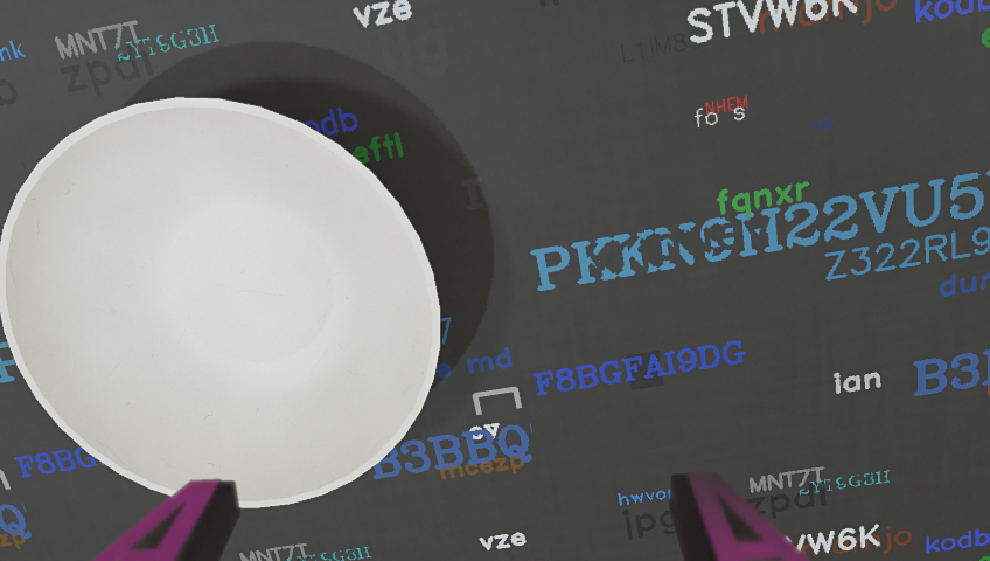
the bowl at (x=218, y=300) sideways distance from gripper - Left: 108 mm
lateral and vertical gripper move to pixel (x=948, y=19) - Right: 166 mm and up: 52 mm
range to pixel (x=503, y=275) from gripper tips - 213 mm
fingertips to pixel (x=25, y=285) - 246 mm
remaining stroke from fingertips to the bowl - 204 mm
